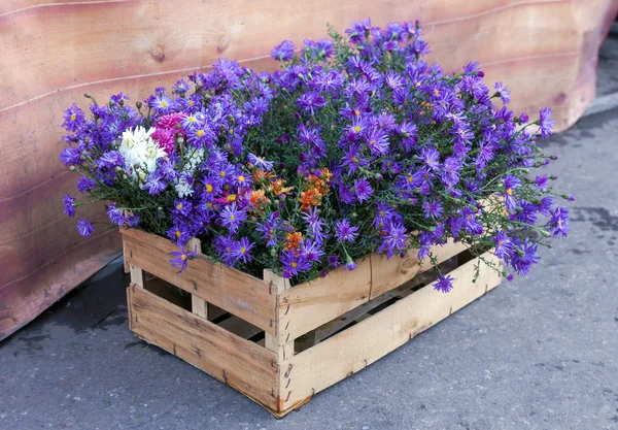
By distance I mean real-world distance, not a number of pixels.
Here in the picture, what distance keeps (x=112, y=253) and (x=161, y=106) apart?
2.75 feet

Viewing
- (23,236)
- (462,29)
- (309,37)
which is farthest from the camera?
(462,29)

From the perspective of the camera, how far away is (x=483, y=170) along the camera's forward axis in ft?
7.77

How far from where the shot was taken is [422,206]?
85.0 inches

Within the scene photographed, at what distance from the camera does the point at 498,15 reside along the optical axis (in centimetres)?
411

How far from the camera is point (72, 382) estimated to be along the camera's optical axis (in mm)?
2473

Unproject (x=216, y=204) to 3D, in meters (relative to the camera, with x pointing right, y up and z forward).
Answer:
(-0.25, 0.03, 2.15)

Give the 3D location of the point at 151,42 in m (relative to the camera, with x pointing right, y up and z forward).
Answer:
(-0.57, 0.63, 2.89)

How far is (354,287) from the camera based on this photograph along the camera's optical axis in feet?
7.71

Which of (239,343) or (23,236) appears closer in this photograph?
(239,343)

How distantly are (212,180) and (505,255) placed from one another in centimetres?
87

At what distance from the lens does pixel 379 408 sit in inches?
92.2

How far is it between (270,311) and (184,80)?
1149 millimetres

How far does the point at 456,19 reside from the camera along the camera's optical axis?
154 inches

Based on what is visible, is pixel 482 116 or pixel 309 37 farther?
pixel 309 37

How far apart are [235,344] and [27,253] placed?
913 mm

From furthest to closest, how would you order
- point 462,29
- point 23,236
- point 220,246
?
point 462,29
point 23,236
point 220,246

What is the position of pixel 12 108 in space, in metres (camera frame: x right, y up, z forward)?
(-0.96, 0.35, 2.58)

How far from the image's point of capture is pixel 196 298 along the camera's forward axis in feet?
7.82

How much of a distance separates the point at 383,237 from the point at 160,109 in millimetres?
817

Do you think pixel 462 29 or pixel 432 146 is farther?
pixel 462 29

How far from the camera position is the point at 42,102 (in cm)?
266

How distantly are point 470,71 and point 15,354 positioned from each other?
5.78 feet
